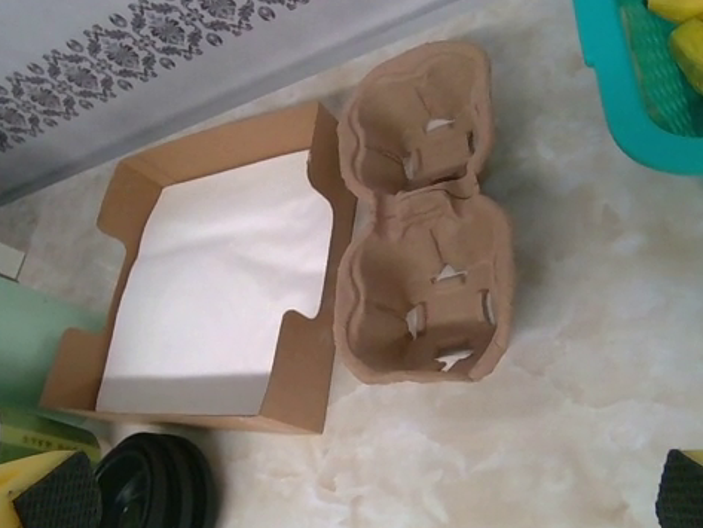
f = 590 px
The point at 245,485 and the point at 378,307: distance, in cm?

14.5 centimeters.

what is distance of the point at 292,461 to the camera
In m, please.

0.354 meters.

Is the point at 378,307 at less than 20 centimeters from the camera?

No.

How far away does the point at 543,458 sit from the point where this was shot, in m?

0.278 meters.

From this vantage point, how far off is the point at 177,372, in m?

0.416 meters.

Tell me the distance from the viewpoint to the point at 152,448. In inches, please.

13.9 inches.

